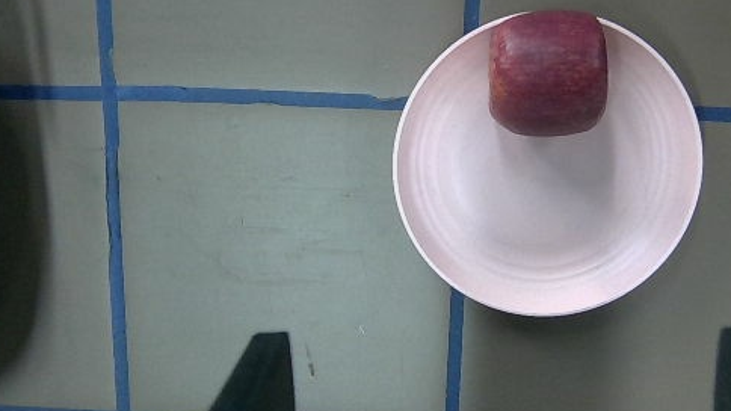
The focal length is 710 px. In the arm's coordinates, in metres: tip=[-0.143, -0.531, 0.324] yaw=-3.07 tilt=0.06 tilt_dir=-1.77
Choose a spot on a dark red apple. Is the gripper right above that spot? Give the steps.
Dark red apple: pixel (549, 55)
Where the gripper would land: (472, 166)
Gap right in the image: about 0.040 m
Gap up in the image: about 0.070 m
Image right, in the arm's axes = (cos(yaw), sin(yaw)) = (cos(-3.07), sin(-3.07)) = (-0.997, -0.072)
Image up, in the arm's axes = (-sin(yaw), cos(yaw)) = (0.072, -0.997)
Move = gap right * image right + gap up * image up = 0.040 * (-0.997, -0.072) + 0.070 * (0.072, -0.997) = (-0.035, -0.073) m
New position = tip + move = (-0.143, -0.531) + (-0.035, -0.073) = (-0.178, -0.604) m
Length of the move = sqrt((-0.035)^2 + (-0.073)^2) = 0.081 m
Lined up (within 0.02 m)? 0.081 >= 0.02, so no
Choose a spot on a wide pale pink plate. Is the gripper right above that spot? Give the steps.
Wide pale pink plate: pixel (541, 225)
Where the gripper would land: (472, 166)
Gap right in the image: about 0.045 m
Gap up in the image: about -0.040 m
Image right, in the arm's axes = (cos(yaw), sin(yaw)) = (cos(-3.07), sin(-3.07)) = (-0.997, -0.072)
Image up, in the arm's axes = (-sin(yaw), cos(yaw)) = (0.072, -0.997)
Move = gap right * image right + gap up * image up = 0.045 * (-0.997, -0.072) + (-0.040) * (0.072, -0.997) = (-0.048, 0.037) m
New position = tip + move = (-0.143, -0.531) + (-0.048, 0.037) = (-0.191, -0.494) m
Length of the move = sqrt((-0.048)^2 + 0.037^2) = 0.061 m
Lined up (within 0.02 m)? 0.061 >= 0.02, so no
